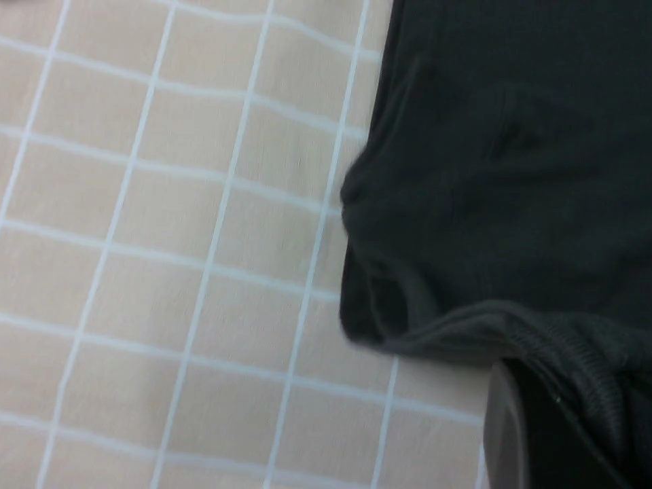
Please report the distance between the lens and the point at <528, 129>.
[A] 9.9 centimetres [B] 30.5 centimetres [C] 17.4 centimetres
B
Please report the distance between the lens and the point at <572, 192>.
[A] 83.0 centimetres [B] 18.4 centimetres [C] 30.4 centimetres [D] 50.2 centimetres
C
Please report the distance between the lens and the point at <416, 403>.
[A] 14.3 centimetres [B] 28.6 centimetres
B
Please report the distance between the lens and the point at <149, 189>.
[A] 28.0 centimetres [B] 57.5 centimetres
A
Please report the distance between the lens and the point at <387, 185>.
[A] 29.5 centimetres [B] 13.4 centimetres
A
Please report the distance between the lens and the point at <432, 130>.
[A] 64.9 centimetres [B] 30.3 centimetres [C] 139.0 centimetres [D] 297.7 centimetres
B
